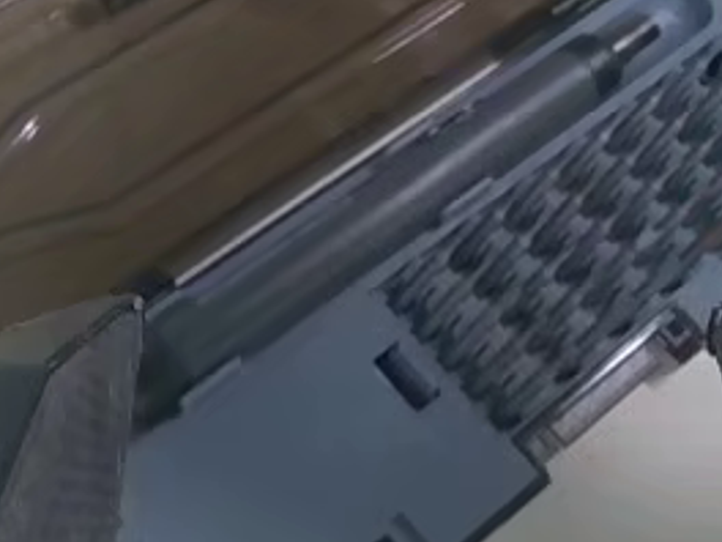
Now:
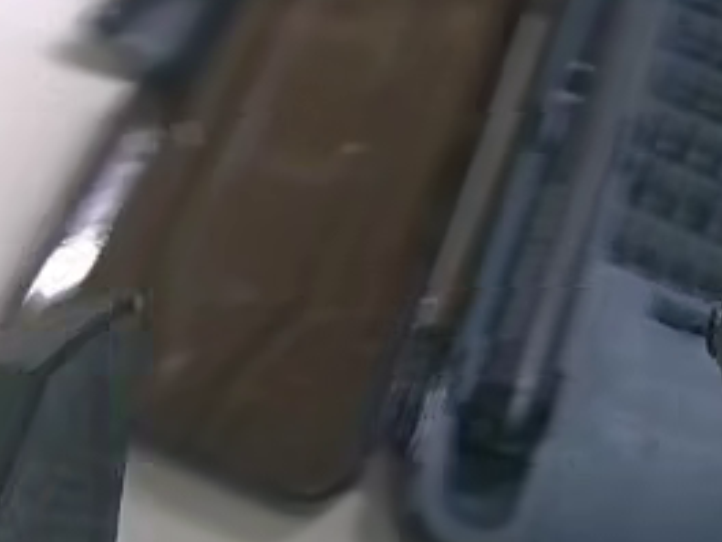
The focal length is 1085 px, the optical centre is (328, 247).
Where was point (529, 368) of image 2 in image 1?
out of view
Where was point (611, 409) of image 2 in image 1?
out of view
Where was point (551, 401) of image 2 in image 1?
out of view
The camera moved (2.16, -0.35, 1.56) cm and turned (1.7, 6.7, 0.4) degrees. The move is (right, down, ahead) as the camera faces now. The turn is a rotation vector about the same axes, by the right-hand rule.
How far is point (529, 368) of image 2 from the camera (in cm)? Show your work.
In image 1: out of view, so can't triangulate
Depth: about 22.8 cm
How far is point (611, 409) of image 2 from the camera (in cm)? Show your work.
In image 1: out of view, so can't triangulate
Depth: about 22.5 cm
